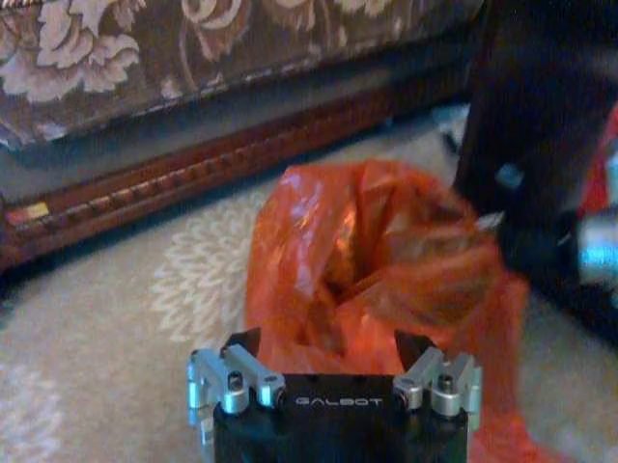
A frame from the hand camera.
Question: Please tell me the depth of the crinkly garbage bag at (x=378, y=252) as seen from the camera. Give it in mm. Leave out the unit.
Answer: 375

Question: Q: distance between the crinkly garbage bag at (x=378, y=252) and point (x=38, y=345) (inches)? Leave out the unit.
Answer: 25.1

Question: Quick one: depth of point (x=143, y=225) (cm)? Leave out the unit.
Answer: 79.9

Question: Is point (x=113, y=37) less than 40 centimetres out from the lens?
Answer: no

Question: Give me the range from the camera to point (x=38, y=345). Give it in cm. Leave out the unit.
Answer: 57.7

